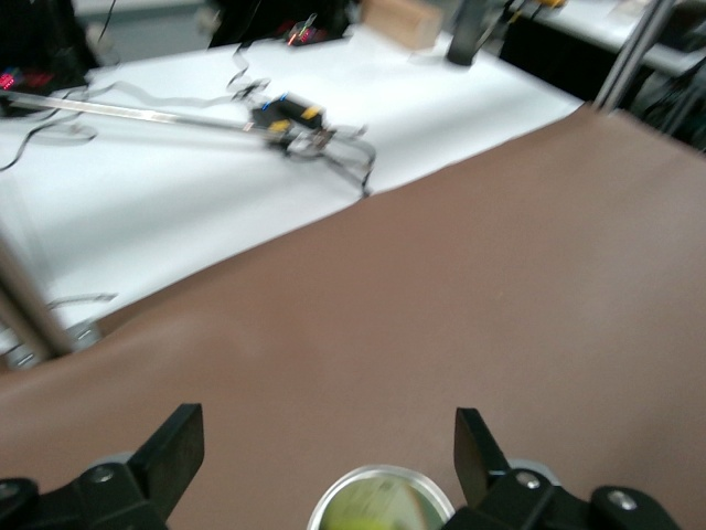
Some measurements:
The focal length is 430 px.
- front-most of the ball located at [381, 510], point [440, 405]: The ball located at [381, 510].
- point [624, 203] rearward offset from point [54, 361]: 31 cm.
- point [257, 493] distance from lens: 39 cm.
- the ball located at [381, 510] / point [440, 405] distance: 25 cm.
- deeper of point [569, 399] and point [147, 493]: Point [569, 399].
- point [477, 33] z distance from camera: 110 cm.
